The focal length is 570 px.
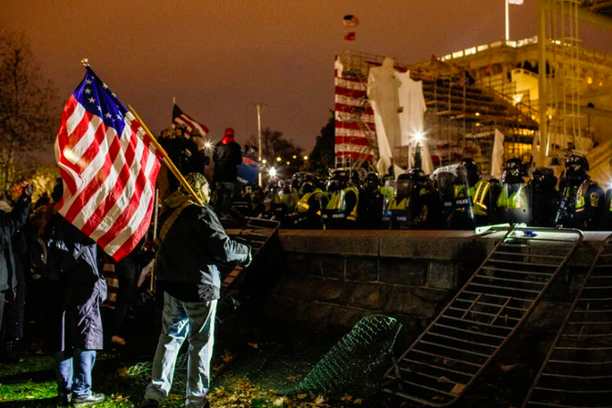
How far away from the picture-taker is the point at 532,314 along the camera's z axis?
20.5 ft

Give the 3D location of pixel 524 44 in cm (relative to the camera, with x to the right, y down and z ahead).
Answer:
(1783, -1300, 4673)

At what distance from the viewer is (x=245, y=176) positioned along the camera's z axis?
14.9 m

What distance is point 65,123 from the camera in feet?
18.7

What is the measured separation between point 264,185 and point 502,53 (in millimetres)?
31540

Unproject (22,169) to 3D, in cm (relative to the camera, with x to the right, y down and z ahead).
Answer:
(-1322, -161, 2665)

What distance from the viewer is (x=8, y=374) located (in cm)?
726

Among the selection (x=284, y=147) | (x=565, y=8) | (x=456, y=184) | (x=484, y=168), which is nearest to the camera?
(x=456, y=184)

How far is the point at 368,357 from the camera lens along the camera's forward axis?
20.7ft

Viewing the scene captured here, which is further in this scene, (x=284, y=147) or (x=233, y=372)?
(x=284, y=147)

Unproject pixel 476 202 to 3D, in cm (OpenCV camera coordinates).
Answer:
(293, -3, 979)

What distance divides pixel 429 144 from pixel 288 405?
27552 mm

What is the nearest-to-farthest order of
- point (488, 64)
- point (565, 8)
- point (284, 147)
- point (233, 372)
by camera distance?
point (233, 372) → point (565, 8) → point (488, 64) → point (284, 147)

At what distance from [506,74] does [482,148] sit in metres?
13.6

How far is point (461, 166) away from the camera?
1031 centimetres

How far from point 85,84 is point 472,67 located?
152 ft

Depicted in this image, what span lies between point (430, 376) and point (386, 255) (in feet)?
8.08

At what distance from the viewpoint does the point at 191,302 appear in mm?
5483

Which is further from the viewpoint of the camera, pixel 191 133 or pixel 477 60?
pixel 477 60

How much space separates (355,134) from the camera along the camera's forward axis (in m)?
32.1

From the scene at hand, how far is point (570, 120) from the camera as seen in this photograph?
24951 mm

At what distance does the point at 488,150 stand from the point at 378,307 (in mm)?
28644

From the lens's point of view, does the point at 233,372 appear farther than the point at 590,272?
Yes
